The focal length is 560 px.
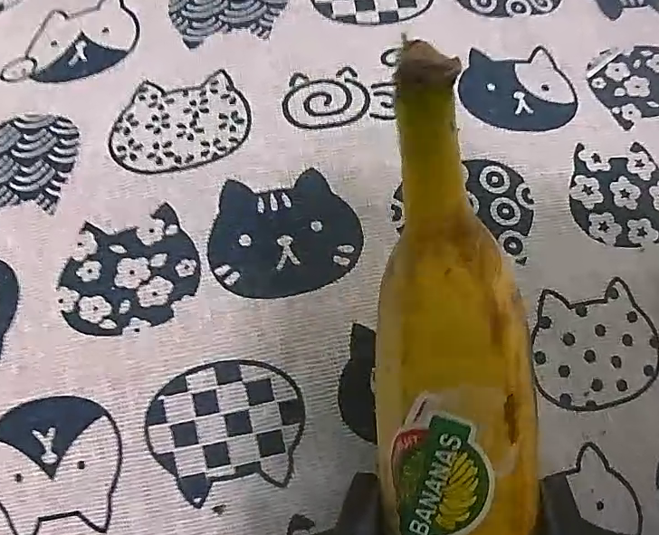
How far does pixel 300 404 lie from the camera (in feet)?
0.444

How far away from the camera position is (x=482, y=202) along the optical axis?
0.155 m

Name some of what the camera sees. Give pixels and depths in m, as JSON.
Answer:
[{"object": "green sticker", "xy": [450, 487], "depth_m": 0.092}, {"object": "cat-print tablecloth", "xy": [186, 187], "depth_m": 0.152}]

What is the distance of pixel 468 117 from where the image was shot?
0.535 ft

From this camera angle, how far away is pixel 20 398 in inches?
5.12

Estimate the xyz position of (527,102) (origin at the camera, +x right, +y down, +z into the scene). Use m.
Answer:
(0.061, -0.055, 0.166)

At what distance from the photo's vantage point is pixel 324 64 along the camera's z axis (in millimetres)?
167

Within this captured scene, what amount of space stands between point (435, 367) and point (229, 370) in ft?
0.200

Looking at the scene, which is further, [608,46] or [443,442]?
[608,46]

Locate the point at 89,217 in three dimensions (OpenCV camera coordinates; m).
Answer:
(-0.069, -0.016, 0.149)

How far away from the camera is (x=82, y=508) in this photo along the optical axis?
0.404ft

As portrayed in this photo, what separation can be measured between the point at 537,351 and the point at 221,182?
0.323ft

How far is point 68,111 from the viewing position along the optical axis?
15.7 centimetres

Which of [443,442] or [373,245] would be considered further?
[373,245]

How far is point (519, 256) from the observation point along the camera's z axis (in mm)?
150

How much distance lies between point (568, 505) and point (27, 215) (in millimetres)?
159

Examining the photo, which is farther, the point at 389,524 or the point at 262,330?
the point at 262,330

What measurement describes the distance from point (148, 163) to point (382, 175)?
0.068 metres
